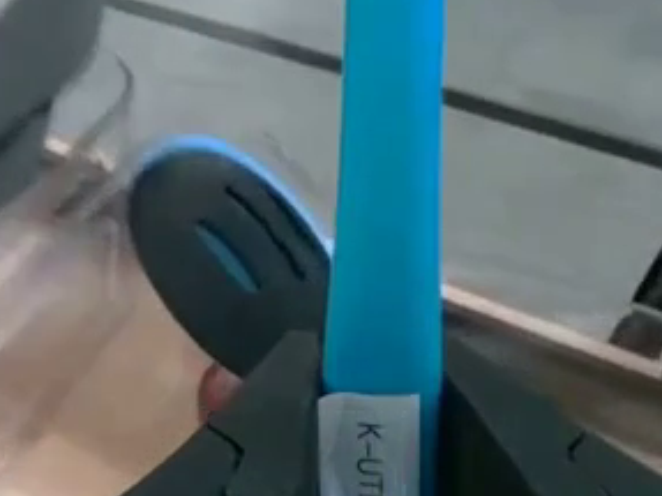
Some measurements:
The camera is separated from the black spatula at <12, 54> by 23.4 cm.
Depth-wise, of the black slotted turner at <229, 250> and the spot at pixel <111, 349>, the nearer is the black slotted turner at <229, 250>.
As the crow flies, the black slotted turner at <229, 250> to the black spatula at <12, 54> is 9.6 cm.
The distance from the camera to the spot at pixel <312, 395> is 8.3 cm.
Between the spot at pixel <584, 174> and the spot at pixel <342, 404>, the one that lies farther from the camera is the spot at pixel <584, 174>.
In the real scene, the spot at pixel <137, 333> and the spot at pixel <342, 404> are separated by 24.1 cm, point to point.
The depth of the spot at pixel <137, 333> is 30.9 cm.
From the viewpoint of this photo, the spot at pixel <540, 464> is 6.7 cm away.
